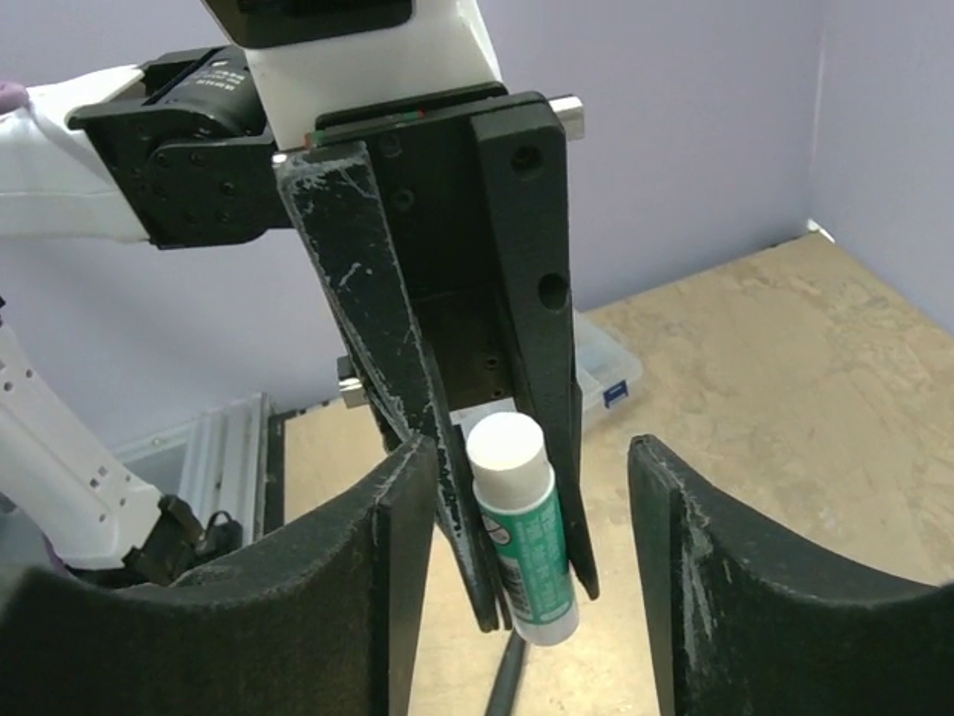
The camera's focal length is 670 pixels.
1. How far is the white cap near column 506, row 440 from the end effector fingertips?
approx. 0.5 inches
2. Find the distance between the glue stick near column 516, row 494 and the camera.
approx. 5.9 inches
